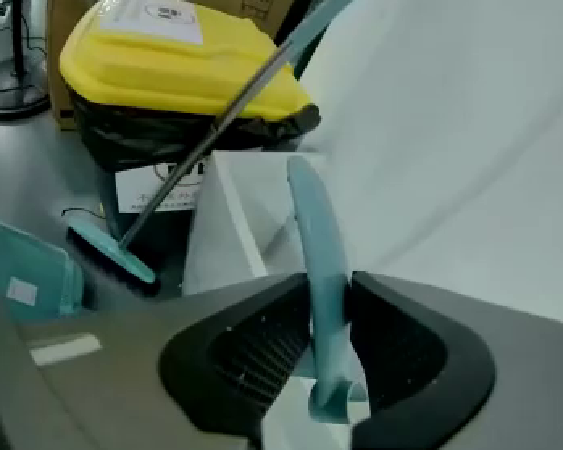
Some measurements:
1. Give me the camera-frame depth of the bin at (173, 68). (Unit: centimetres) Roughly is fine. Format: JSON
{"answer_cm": 26}
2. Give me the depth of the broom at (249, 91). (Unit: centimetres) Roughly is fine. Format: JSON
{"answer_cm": 26}
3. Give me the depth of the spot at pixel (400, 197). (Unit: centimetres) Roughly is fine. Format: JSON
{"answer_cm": 29}
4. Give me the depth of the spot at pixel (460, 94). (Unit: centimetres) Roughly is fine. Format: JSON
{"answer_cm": 19}
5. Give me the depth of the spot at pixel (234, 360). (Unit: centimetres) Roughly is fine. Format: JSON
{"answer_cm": 8}
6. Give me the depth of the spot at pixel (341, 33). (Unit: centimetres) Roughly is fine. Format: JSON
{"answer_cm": 29}
